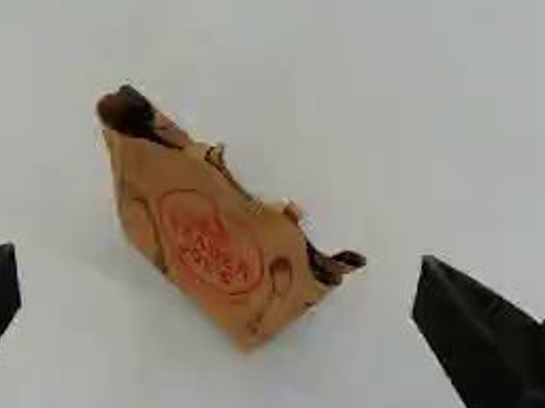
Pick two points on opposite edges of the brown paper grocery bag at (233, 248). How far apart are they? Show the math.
Real size ≈ 31.3 cm
Edge pixels: (108, 152), (309, 307)
Size in pixels = √((309 - 108)² + (307 - 152)²) = 254 px
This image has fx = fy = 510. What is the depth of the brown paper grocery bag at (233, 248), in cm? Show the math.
Distance = focal length · real size / size in pixels = 510 · 31.3 / 254 = 62.8 cm
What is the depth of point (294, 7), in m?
1.078
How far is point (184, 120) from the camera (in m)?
0.979
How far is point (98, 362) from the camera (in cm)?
83.5
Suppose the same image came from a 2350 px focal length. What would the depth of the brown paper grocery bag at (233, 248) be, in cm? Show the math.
Distance = focal length · real size / size in pixels = 2350 · 31.3 / 254 = 289.6 cm
